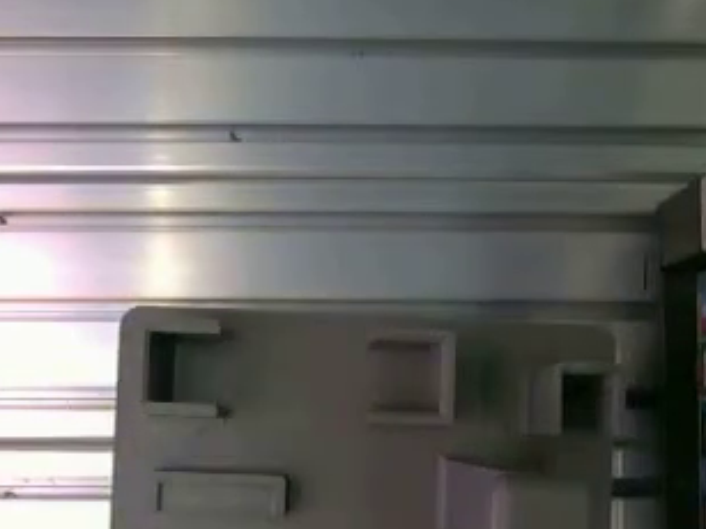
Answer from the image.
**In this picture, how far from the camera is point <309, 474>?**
15.2 inches.

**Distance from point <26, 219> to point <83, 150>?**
1.6 inches.

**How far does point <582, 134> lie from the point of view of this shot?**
16.8 inches.

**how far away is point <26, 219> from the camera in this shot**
15.9 inches.

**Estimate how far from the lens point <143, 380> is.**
13.8 inches.

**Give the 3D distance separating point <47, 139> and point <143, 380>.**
5.1 inches.

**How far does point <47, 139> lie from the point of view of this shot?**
16.2 inches.

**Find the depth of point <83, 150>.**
16.1 inches.

